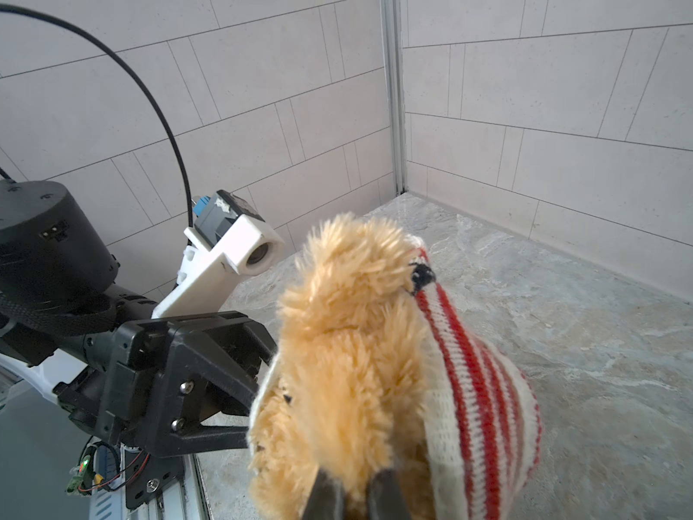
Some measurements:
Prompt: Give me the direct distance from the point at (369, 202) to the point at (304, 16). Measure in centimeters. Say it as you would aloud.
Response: Forty-four centimetres.

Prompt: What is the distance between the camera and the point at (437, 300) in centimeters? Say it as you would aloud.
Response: Ten centimetres.

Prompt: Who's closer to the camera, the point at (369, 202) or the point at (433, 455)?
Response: The point at (433, 455).

